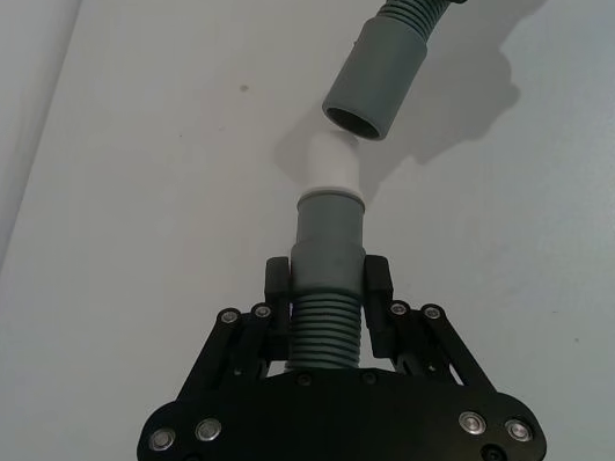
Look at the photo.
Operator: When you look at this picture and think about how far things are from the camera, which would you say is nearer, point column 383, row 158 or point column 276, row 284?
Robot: Point column 276, row 284
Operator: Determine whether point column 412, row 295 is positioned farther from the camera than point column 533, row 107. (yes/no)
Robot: No
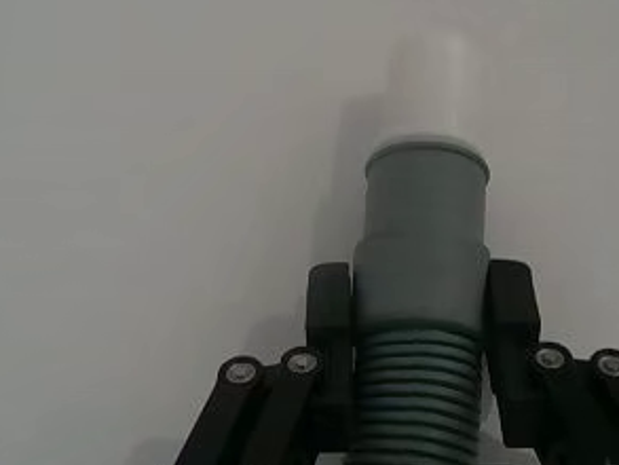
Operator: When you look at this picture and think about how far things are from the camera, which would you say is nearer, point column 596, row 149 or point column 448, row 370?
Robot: Point column 448, row 370
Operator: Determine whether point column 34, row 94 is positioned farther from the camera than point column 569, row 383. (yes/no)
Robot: Yes
